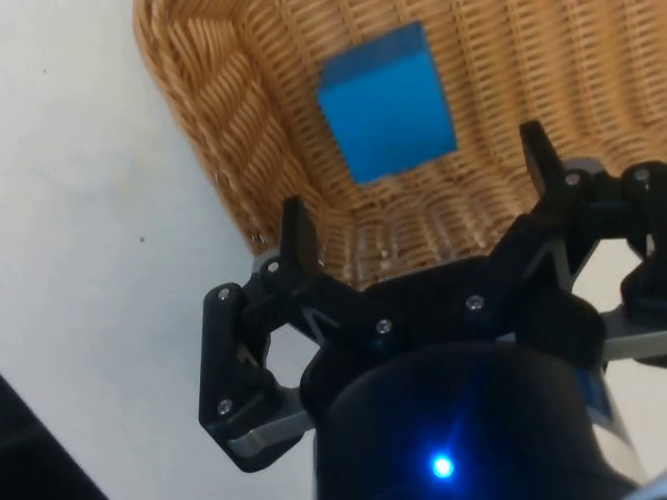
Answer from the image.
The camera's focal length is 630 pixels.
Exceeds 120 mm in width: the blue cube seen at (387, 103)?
No

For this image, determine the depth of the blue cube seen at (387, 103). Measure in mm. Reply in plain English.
From the lens, the blue cube seen at (387, 103) is about 271 mm away.

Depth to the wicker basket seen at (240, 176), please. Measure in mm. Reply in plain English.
Measured from the camera, the wicker basket seen at (240, 176) is 309 mm away.

